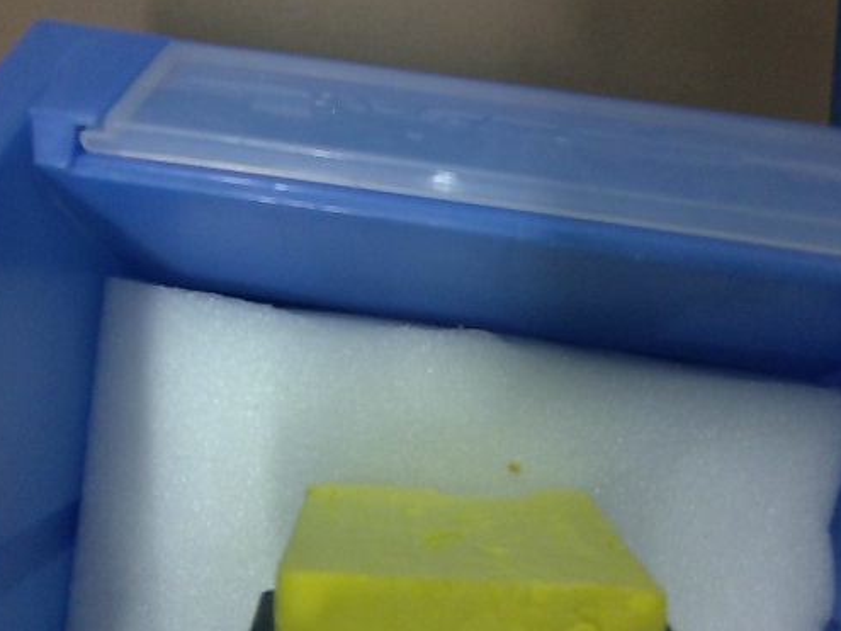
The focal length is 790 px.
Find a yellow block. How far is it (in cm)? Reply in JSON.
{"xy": [469, 618], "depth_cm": 12.1}
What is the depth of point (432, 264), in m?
0.155
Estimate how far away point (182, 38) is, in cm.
20.6
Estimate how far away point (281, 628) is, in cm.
12.3
